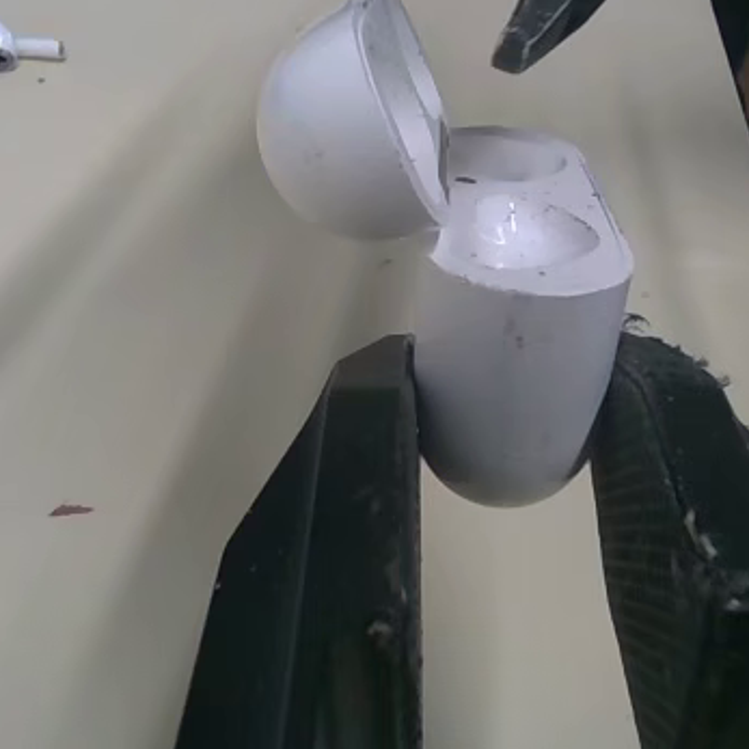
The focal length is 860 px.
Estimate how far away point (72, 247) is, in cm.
22.2
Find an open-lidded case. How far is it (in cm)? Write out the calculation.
Pixel: (527, 268)
Edges: (339, 10), (582, 450)
Span in the image = sqrt((582 - 339)**2 + (450 - 10)**2) = 503 px
Actual span ~ 4.8 cm
Depth = focal length * actual span / span in the image = 860 * 4.8 / 503 = 8.2 cm
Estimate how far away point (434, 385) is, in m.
0.082
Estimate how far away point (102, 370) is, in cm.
18.9
